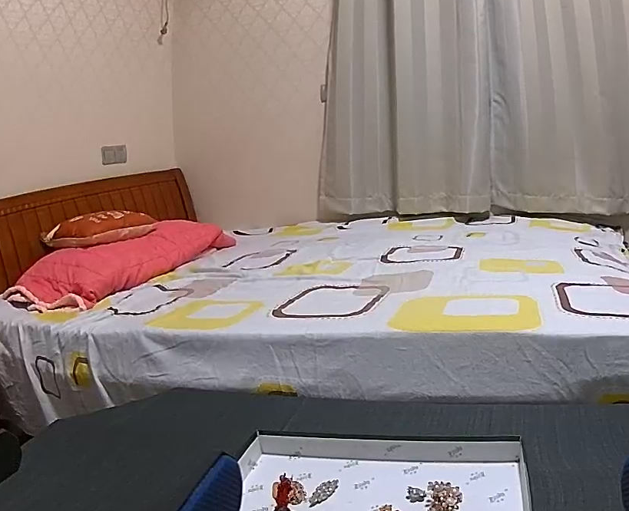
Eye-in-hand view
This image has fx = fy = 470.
1. The red charm at (x=284, y=493) is how far from the flower brooch at (x=441, y=496), in millimeters?
170 mm
2. Distance of the flower brooch at (x=441, y=496) from the lens, in millimeters?
426 mm
3. Out of the spot at (x=394, y=54) and the shallow black tray at (x=388, y=437), which is closer in?
The shallow black tray at (x=388, y=437)
4. Checking: how far is the bed at (x=396, y=321) from my camera right now, in millimeters?
784 mm
5. Check which of the spot at (x=176, y=390) and the red charm at (x=284, y=493) is farther from the camera.
The spot at (x=176, y=390)
6. What distance separates the spot at (x=431, y=297) from the camera, in millimeters?
897 mm
7. Give me the depth of the spot at (x=587, y=292). In millimeters, please.
811 mm
